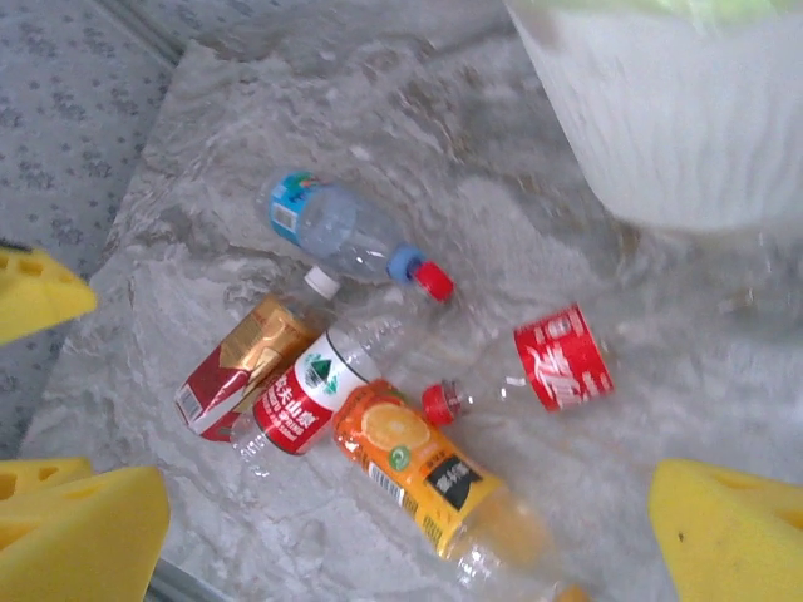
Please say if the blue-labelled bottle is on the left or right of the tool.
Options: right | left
left

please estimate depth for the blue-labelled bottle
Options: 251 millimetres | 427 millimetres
427 millimetres

